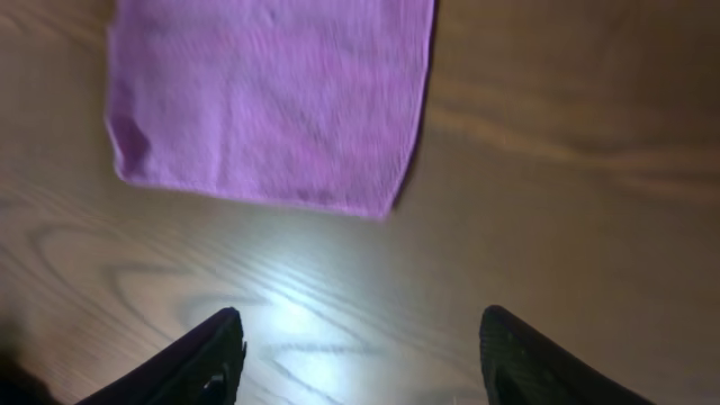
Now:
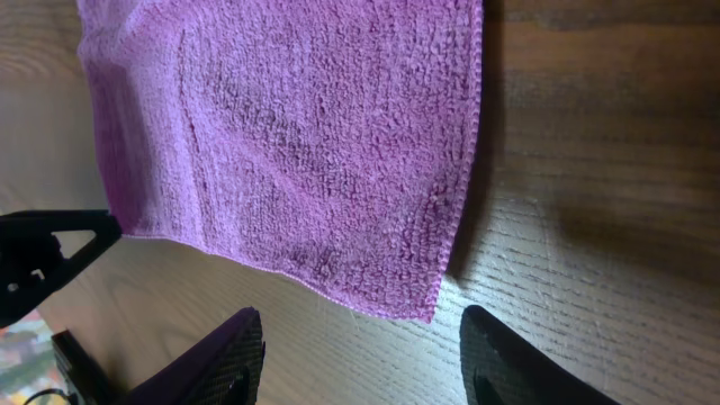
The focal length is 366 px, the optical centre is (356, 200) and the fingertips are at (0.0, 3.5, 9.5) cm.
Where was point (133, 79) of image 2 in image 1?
[169, 68]
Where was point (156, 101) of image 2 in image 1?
[194, 88]
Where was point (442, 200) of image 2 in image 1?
[397, 170]
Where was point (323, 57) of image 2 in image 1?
[343, 94]
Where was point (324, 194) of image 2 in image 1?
[331, 165]
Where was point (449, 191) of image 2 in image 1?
[400, 161]
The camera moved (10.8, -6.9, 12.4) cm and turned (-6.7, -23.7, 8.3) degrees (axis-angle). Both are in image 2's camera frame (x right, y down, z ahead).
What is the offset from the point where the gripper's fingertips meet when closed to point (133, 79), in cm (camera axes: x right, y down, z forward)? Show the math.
In image 1: (169, 68)
Lens distortion: small
Without the rotation = (169, 68) rotated by (6.7, 23.7, -8.3) degrees = (312, 53)
Disparity in x = 312 - 133 = 179 px
Pixels from centre = 312 - 356 = -44 px
Depth = (focal length * move right - pixels from centre * move ahead) / disparity = (366 * 10.8 - (-44) * 12.4) / 179 = (3952.8 - (-545.6)) / 179 = 4498.4 / 179 = 25.1 cm
Right of the camera ~ -15.5 cm
Down from the camera ~ -8.4 cm
From the fingertips = (right, down, depth) - fingertips = (-15.5, -8.4, 25.1) - (0.0, 3.5, 9.5) = (-15.5, -11.9, 15.6) cm
Would closing now pinch that exact spot? no
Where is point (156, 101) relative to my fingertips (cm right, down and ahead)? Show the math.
In image 1: (194, 88)
Lens distortion: small
Without the rotation = (194, 88) rotated by (6.7, 23.7, -8.3) degrees = (335, 65)
Disparity in x = 335 - 156 = 179 px
Pixels from centre = 335 - 356 = -21 px
Depth = (focal length * move right - pixels from centre * move ahead) / disparity = (366 * 10.8 - (-21) * 12.4) / 179 = (3952.8 - (-260.4)) / 179 = 4213.2 / 179 = 23.5 cm
Right of the camera = (x - centre x) * depth / focal length = (156 - 356) * 23.5 / 366 = -12.8 cm
Down from the camera = (y - centre y) * depth / focal length = (101 - 200) * 23.5 / 366 = -6.4 cm
From the fingertips = (right, down, depth) - fingertips = (-12.8, -6.4, 23.5) - (0.0, 3.5, 9.5) = (-12.8, -9.9, 14.0) cm
Would closing now pinch that exact spot? no
